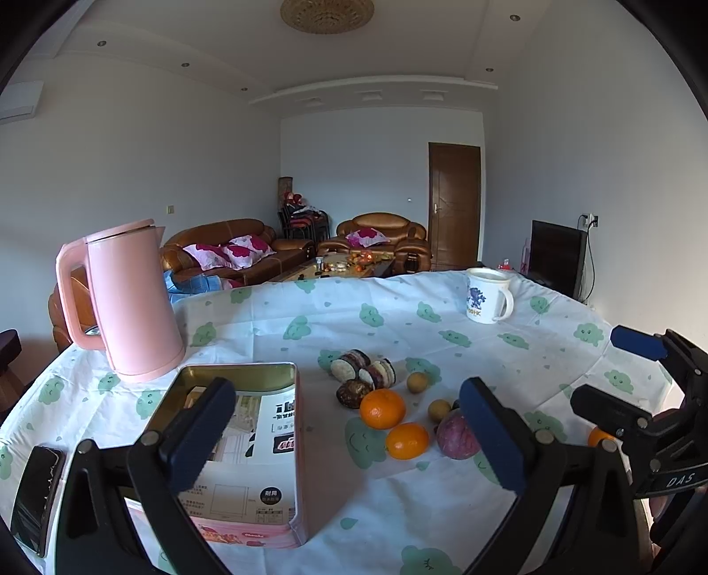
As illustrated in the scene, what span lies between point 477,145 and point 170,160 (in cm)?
441.4

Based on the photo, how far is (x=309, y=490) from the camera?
19.1cm

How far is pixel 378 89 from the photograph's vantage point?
3.03m

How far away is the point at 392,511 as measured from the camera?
16.8cm

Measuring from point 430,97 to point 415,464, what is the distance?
4.56 m

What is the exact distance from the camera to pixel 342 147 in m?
4.06

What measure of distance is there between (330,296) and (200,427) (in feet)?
1.55

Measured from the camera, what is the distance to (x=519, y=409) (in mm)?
264

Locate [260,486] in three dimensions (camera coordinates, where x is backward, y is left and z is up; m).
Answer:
(-0.189, 0.075, -0.161)

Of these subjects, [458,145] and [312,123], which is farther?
[312,123]

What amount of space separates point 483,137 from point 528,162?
1.92m

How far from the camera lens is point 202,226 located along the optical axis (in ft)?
8.73

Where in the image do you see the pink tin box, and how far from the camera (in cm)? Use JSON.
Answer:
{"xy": [248, 442], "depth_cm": 23.7}

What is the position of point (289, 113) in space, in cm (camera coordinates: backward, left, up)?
(-388.5, 101.8, 335.8)

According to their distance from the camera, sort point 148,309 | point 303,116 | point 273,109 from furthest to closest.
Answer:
point 303,116 > point 273,109 > point 148,309

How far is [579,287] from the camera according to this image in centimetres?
112.6

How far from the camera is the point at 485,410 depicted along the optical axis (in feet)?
0.27

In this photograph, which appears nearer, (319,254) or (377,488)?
(377,488)
